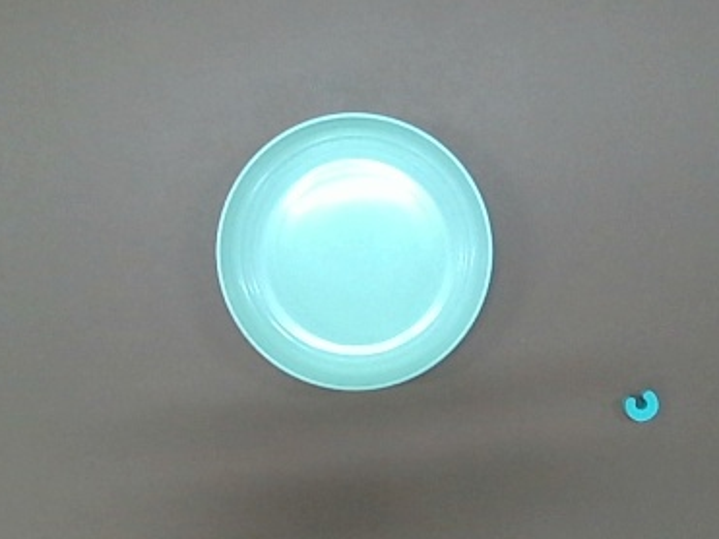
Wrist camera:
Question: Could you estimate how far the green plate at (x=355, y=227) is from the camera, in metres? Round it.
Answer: 0.55 m

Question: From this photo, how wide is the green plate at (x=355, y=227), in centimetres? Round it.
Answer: 20 cm

